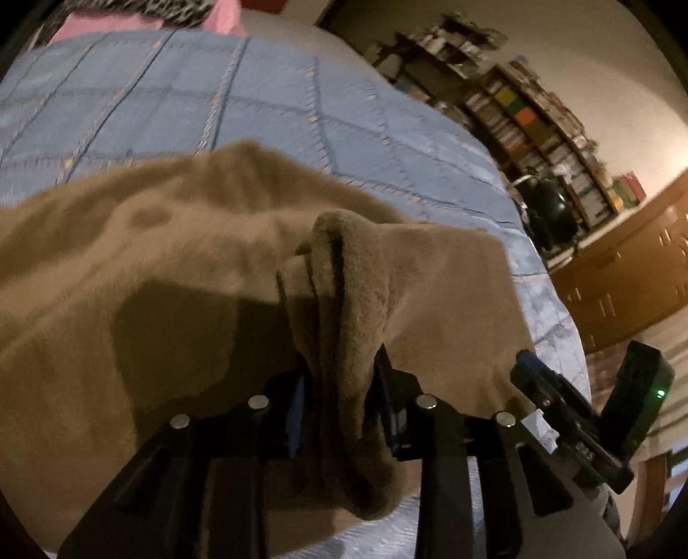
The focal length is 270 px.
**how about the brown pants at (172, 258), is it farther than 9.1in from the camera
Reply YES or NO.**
NO

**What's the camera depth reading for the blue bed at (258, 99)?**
It's 10.6in away.

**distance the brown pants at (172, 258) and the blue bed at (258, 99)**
Straight line: 10.7in.

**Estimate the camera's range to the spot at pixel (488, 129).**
71.5in from the camera.

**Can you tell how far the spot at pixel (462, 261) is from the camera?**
Estimated at 8.6in.

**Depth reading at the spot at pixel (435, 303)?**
Approximately 7.3in.

